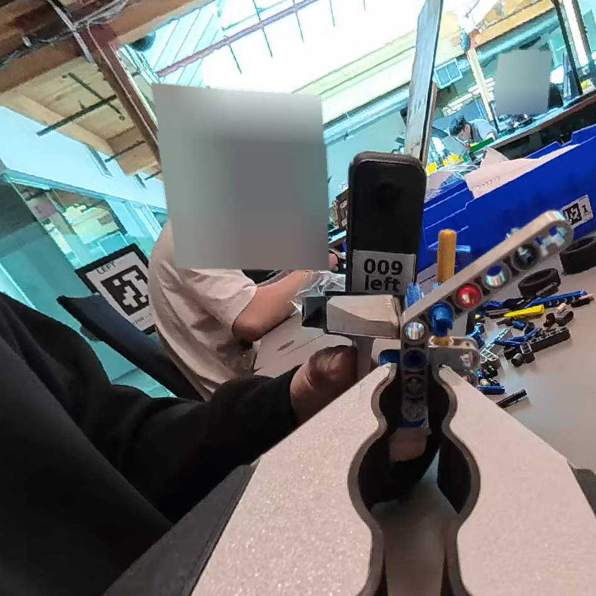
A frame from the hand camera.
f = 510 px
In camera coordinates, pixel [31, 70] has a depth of 17 feet.
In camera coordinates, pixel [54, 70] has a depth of 17 feet.
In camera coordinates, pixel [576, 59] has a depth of 12 feet.
